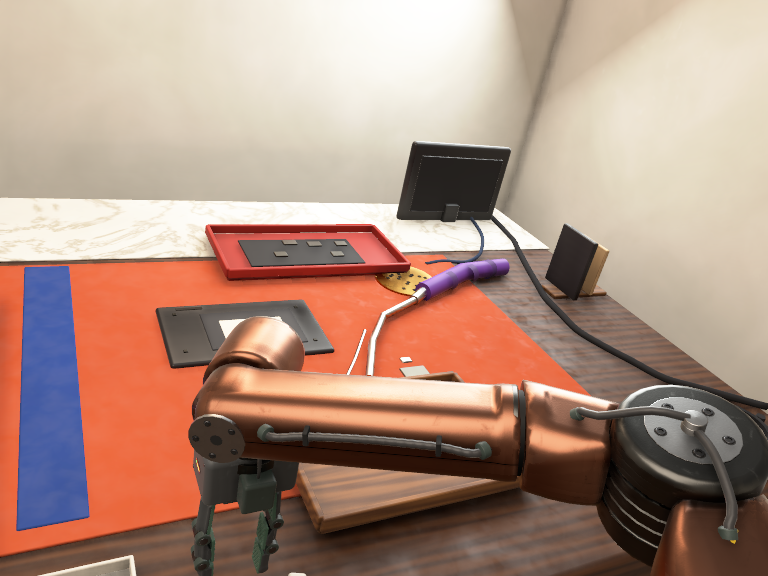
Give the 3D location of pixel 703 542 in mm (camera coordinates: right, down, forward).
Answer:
(188, 150, 375)

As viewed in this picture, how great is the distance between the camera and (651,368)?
54.01 inches

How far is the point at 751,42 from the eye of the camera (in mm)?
1637

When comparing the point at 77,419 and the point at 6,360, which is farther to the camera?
the point at 6,360

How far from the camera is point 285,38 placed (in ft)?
6.15

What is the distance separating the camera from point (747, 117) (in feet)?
5.43

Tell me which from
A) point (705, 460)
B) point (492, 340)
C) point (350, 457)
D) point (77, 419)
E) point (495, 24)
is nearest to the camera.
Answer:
point (705, 460)

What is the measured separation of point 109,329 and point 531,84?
176.4cm

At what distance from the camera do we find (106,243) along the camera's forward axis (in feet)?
4.61

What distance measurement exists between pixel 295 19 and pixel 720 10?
117.0 cm

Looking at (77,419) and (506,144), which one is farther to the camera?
(506,144)

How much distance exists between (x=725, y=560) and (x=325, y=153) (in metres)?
1.89

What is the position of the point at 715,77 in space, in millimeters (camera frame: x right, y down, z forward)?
(899, -571, 1730)

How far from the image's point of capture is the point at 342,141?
6.949ft

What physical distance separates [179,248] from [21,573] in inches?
33.18

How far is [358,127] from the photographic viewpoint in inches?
83.34

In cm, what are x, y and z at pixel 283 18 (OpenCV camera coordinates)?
(-29.0, -77.9, 184.3)

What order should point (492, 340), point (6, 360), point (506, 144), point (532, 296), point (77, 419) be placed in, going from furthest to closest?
point (506, 144), point (532, 296), point (492, 340), point (6, 360), point (77, 419)

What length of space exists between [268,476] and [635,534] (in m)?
0.33

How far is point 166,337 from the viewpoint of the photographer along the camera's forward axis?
1.14 meters

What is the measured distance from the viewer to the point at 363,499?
885 millimetres

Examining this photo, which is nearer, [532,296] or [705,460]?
[705,460]

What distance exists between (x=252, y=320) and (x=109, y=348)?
2.007 feet
